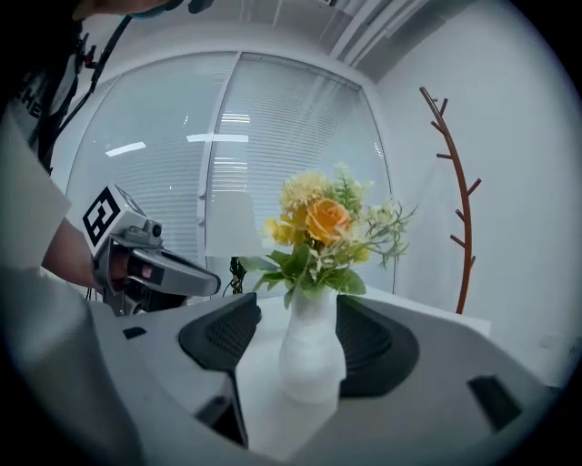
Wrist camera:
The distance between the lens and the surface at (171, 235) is 45.8 cm.
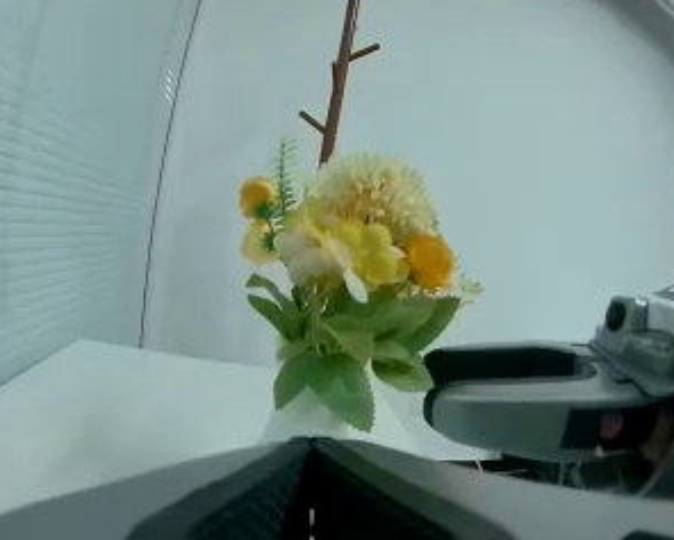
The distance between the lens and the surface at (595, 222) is 160.0 cm.
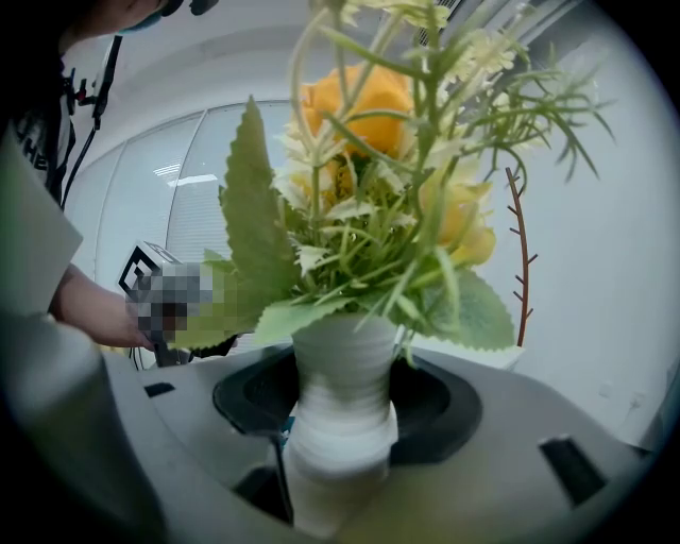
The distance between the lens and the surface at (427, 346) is 71.1 cm.
